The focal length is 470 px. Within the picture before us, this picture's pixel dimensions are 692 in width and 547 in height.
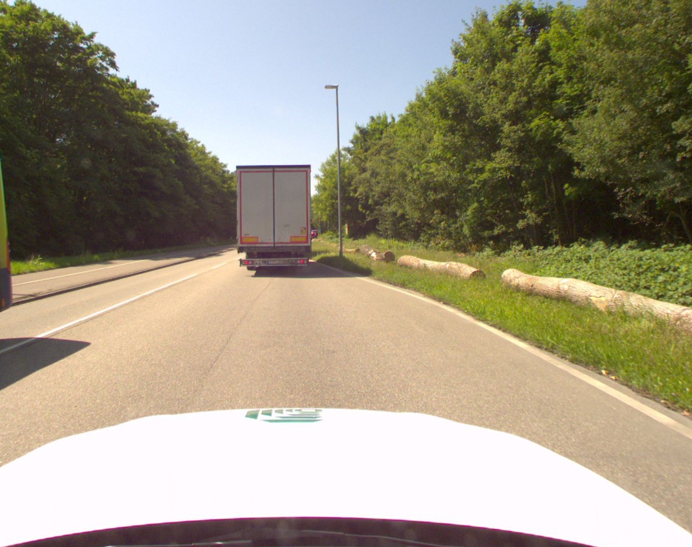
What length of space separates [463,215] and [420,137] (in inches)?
309

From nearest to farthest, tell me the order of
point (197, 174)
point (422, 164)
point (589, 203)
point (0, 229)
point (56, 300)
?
point (0, 229), point (56, 300), point (589, 203), point (422, 164), point (197, 174)

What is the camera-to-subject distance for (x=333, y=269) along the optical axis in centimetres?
1876

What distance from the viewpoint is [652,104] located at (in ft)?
39.7

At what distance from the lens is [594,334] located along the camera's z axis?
6.08 metres

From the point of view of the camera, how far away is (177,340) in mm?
6609

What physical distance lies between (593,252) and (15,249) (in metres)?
14.2

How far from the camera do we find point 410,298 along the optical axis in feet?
34.9

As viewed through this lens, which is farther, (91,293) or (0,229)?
(91,293)

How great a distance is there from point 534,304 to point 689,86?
5083 millimetres

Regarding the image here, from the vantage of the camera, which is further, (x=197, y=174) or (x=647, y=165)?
(x=197, y=174)

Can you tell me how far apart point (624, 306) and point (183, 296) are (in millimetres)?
8599

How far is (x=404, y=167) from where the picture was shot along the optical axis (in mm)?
29981

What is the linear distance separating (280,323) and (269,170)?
28.8ft

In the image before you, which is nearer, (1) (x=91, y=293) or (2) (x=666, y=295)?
(2) (x=666, y=295)

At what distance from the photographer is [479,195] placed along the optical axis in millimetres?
21078

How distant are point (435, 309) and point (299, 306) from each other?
8.51ft

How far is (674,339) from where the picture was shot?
5898mm

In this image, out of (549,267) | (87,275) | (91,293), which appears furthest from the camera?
(87,275)

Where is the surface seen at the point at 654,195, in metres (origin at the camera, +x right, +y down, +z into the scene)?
(8.51, -2.26, 14.65)

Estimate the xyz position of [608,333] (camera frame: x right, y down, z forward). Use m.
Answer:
(2.94, 0.65, 6.06)

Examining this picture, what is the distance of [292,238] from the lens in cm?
1575

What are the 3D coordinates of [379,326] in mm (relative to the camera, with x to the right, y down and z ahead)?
(453, 797, 7625)
